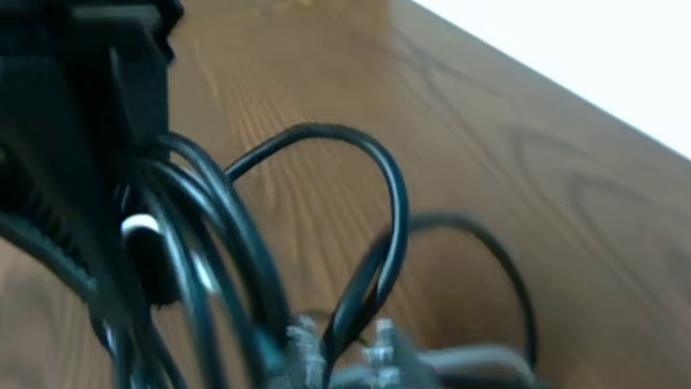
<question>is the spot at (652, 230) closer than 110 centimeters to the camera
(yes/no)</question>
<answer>yes</answer>
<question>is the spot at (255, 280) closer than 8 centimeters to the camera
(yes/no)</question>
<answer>no</answer>
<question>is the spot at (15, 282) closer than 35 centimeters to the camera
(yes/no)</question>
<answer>no</answer>
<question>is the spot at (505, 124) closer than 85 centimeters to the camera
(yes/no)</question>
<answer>yes</answer>
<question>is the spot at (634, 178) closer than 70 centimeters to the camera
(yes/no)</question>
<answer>yes</answer>
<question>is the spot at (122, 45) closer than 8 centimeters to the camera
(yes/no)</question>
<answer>no</answer>
